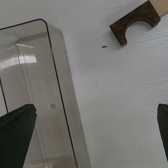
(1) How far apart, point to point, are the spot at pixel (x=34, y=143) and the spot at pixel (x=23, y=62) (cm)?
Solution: About 12.8 cm, straight-line.
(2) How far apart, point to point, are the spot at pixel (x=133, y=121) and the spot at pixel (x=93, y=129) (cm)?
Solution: About 6.0 cm, straight-line.
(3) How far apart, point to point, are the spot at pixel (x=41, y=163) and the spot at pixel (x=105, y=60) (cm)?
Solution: About 19.1 cm, straight-line.
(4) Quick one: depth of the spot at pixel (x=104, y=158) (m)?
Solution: Estimated at 0.312 m.
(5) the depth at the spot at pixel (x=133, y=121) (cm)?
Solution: Its depth is about 29.8 cm.
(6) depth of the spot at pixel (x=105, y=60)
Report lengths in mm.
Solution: 301 mm from the camera.
